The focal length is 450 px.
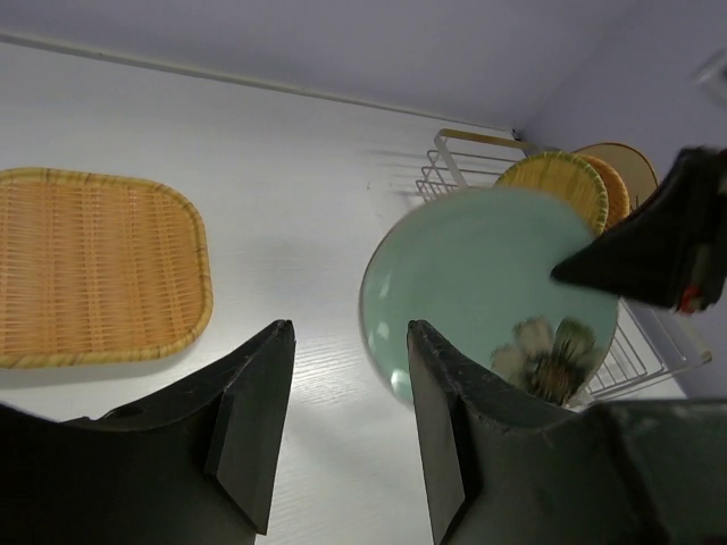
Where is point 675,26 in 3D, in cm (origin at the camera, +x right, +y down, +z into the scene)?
(51.8, -42.4, 73.9)

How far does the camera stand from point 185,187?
0.498 meters

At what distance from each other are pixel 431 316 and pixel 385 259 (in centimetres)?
5.8

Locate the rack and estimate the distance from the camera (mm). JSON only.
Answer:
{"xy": [437, 177], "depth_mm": 743}

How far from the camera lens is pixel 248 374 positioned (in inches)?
3.76

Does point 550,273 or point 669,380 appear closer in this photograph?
point 550,273

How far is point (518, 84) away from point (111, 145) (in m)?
0.753

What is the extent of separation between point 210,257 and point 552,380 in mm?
342

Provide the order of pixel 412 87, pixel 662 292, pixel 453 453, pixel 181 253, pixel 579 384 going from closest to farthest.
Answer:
pixel 453 453
pixel 662 292
pixel 579 384
pixel 181 253
pixel 412 87

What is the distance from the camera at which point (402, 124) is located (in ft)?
2.609

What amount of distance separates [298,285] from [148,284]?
15.4 centimetres

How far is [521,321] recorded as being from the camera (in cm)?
35.0

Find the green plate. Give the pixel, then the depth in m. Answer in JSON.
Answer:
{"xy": [477, 284], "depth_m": 0.349}

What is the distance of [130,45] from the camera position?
0.593 m

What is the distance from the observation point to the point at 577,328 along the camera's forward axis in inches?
13.19

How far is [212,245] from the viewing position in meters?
0.469

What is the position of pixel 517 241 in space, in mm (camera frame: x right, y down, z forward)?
(115, -29, 338)

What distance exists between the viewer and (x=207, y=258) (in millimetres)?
432

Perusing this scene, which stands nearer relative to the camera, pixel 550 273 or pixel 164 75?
pixel 550 273
